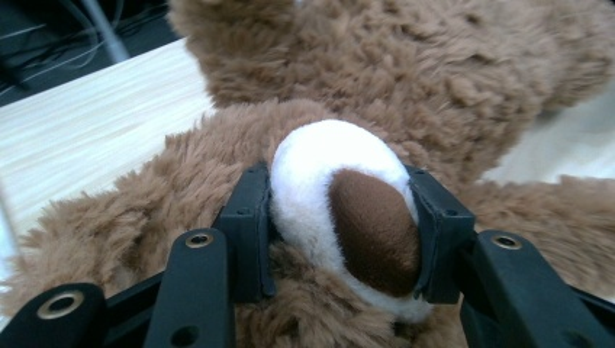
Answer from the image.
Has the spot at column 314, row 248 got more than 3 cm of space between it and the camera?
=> yes
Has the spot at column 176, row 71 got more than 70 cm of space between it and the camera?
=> no
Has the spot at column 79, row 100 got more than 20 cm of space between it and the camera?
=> yes
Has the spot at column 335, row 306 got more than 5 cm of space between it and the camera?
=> yes
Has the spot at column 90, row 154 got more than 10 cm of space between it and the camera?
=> yes
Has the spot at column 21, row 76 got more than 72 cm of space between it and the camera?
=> yes
